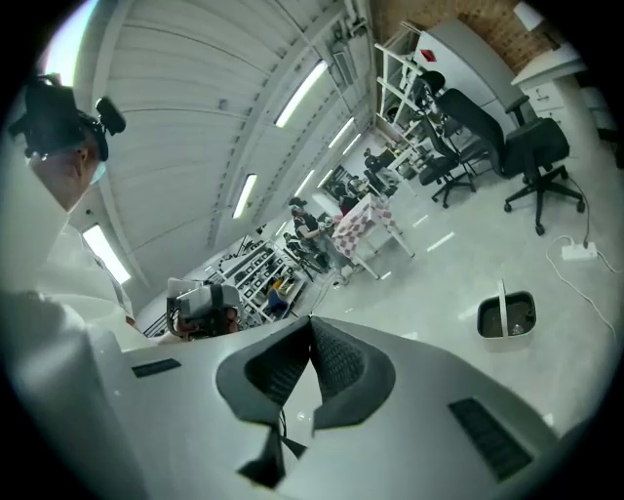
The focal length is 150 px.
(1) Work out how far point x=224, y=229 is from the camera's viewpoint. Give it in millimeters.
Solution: 3548 mm
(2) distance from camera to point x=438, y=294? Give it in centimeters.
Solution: 89.9 cm
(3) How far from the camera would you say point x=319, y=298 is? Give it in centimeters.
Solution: 291.2 cm
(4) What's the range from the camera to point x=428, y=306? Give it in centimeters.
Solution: 91.0 cm
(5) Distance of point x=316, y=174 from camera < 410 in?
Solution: Yes
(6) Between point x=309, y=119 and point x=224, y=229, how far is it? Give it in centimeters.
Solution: 358.1 cm
